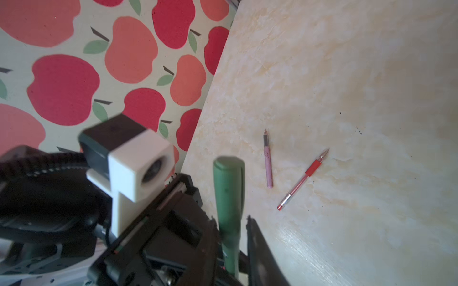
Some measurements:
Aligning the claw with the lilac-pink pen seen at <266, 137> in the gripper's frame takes 84 millimetres right and 80 millimetres down.
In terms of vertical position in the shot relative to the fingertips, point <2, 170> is further up.
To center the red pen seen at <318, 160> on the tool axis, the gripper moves 152 millimetres right and 70 millimetres down.
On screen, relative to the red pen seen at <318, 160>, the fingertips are lower.
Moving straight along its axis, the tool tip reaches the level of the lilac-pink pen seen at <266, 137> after 263 millimetres.
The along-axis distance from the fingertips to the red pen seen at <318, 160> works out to 163 millimetres.
